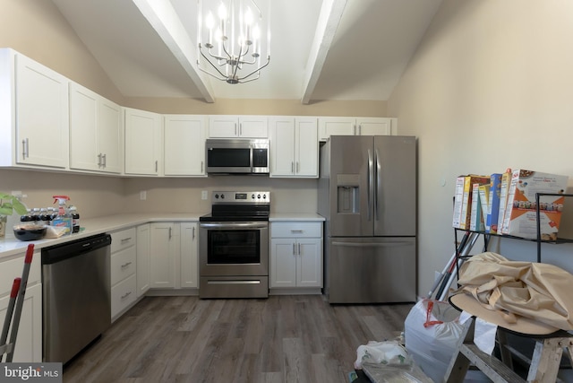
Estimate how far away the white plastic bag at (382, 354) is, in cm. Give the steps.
Edges: (354, 363), (410, 358)
Physical span: about 34.3 cm
Span in the image = sqrt((410 - 354)^2 + (363 - 358)^2) = 56 px
Focal length: about 260 px
Depth = focal length * physical span / span in the image = 260 * 34.3 / 56 = 159.2 cm
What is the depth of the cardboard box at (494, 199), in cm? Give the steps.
Edges: (496, 173), (491, 232)
Physical span: about 34.3 cm
Span in the image = sqrt((496 - 491)^2 + (232 - 173)^2) = 59 px
Depth = focal length * physical span / span in the image = 260 * 34.3 / 59 = 151.2 cm
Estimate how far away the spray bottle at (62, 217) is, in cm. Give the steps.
Edges: (67, 196), (67, 233)
Physical span: about 27.2 cm
Span in the image = 233 - 196 = 37 px
Depth = focal length * physical span / span in the image = 260 * 27.2 / 37 = 191.1 cm
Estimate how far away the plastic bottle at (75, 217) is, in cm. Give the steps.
Edges: (74, 206), (76, 232)
Physical span: about 20.2 cm
Span in the image = sqrt((76 - 74)^2 + (232 - 206)^2) = 26 px
Depth = focal length * physical span / span in the image = 260 * 20.2 / 26 = 202.0 cm
